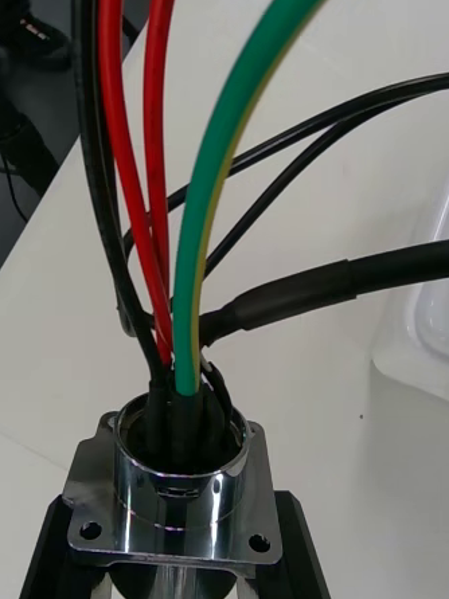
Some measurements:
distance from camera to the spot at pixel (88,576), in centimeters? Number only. 9.0
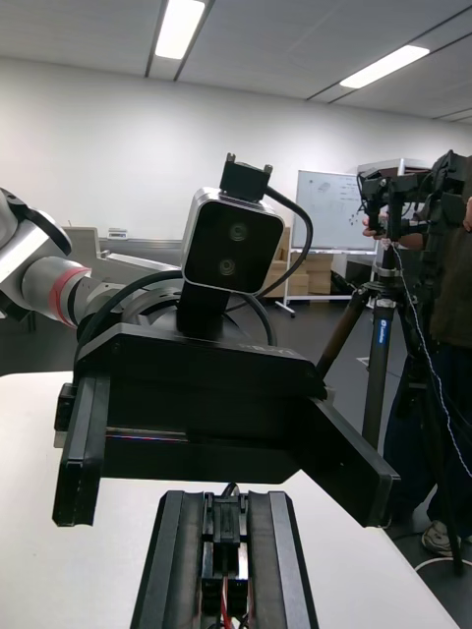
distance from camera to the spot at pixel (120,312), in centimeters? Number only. 27.7
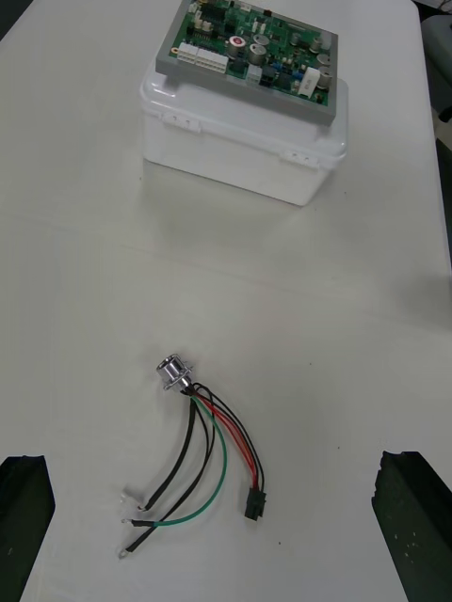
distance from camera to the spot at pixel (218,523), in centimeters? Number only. 33.6
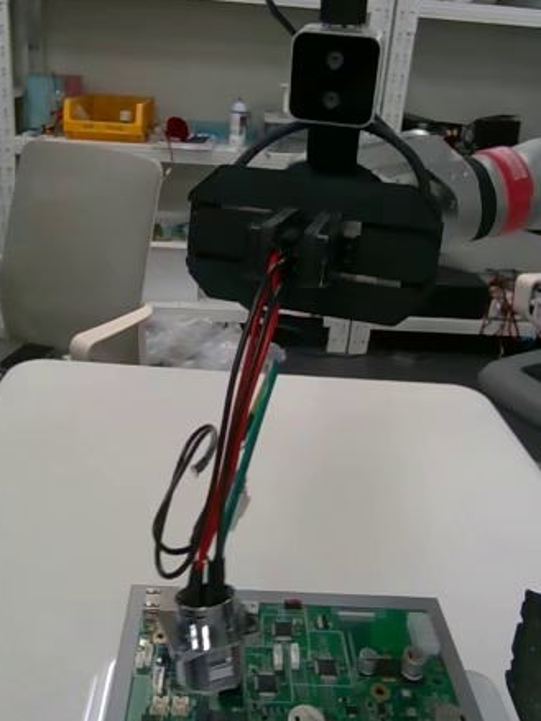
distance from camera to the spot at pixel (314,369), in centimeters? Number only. 281.1
